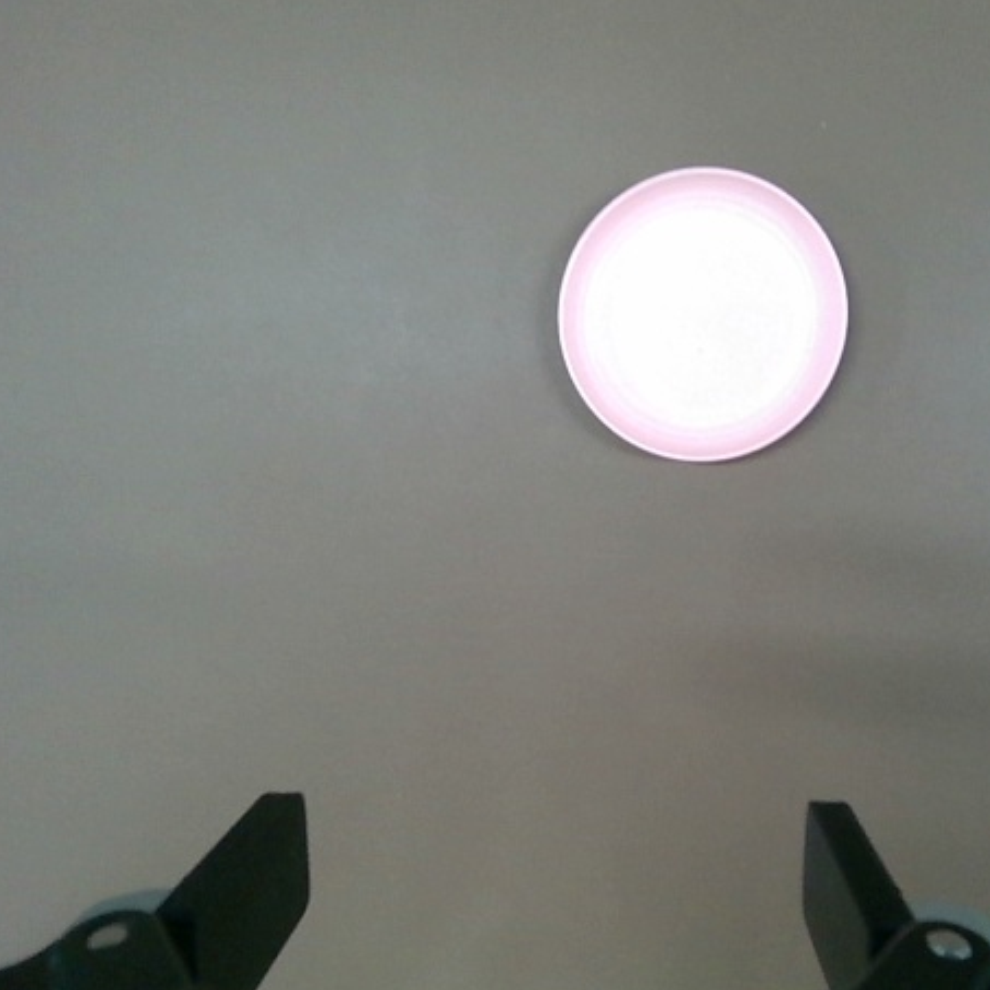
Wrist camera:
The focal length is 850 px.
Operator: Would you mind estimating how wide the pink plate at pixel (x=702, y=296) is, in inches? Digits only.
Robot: 7.8
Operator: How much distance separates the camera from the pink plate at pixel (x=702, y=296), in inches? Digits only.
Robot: 23.6
